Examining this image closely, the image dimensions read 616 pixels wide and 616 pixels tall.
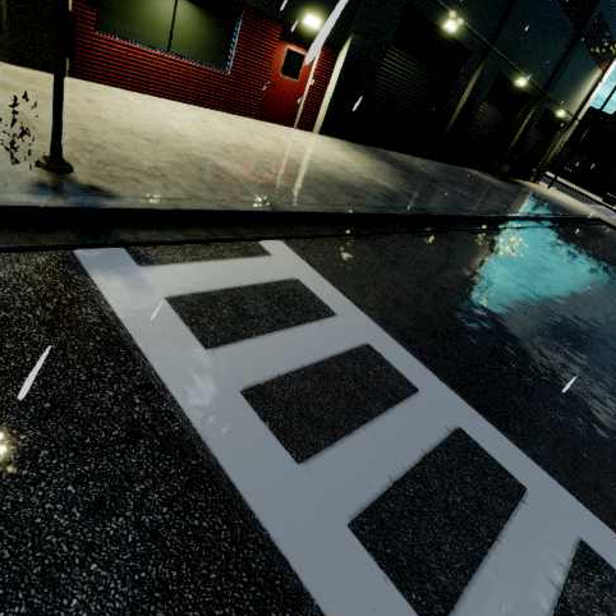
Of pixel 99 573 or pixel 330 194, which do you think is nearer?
pixel 99 573

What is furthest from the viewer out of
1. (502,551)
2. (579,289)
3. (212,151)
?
(579,289)

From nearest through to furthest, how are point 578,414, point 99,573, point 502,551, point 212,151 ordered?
point 99,573 → point 502,551 → point 578,414 → point 212,151

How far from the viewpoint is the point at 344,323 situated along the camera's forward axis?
5112mm

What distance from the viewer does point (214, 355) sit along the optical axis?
391 cm

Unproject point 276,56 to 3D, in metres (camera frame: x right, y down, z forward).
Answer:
(-0.80, -6.78, 11.13)

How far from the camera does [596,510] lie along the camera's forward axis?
3.88 m

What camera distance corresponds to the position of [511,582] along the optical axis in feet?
9.77

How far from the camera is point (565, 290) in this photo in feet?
32.6

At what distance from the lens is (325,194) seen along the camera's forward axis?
27.2 feet

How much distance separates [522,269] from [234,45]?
29.9 feet

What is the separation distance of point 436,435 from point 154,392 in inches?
105

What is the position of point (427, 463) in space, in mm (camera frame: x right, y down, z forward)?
(1106, 1425, 3675)

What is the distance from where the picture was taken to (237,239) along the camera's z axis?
19.3 ft

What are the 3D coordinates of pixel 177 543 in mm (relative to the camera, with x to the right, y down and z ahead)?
(-768, 1406, 2532)

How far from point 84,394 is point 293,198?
516 centimetres

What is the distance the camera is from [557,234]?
16.5m

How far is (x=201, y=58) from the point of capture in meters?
10.0

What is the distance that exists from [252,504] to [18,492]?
4.43 ft

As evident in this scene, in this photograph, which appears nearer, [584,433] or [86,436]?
[86,436]

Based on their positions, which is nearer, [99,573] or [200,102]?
[99,573]

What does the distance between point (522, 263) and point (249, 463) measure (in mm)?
9932

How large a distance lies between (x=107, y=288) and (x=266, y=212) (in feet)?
9.60
